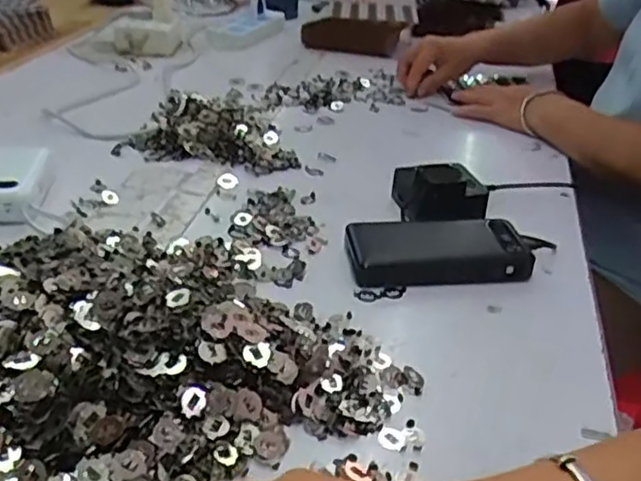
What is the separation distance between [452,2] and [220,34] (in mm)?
440

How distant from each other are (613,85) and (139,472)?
817 mm

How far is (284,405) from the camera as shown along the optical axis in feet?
1.424

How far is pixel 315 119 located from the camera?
88.1 cm

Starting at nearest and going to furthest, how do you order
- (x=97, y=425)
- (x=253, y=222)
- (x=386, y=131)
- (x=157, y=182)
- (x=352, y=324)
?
(x=97, y=425) < (x=352, y=324) < (x=253, y=222) < (x=157, y=182) < (x=386, y=131)

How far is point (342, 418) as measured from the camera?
0.437m

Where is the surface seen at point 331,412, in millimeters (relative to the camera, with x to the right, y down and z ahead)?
(7, 112, 440)

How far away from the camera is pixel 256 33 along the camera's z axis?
1136mm

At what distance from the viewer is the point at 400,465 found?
0.412 metres

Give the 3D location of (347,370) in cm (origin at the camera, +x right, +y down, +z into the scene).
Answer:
(1.8, 9.0, 46.8)

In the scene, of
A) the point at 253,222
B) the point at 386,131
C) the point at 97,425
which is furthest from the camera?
the point at 386,131

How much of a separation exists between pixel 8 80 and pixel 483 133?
0.653m

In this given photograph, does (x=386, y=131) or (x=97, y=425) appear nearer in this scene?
(x=97, y=425)

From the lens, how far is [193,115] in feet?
2.687

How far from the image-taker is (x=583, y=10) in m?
1.092

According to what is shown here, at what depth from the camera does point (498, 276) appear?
0.580 metres

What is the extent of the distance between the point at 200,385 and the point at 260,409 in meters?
0.041

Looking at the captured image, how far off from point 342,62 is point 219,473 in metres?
0.831

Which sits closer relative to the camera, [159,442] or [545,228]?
[159,442]

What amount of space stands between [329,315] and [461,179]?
0.716 ft

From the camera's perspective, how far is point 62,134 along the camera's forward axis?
785mm

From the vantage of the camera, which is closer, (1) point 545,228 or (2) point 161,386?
(2) point 161,386

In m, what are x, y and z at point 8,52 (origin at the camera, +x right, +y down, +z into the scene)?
(-0.499, -0.300, 1.078)
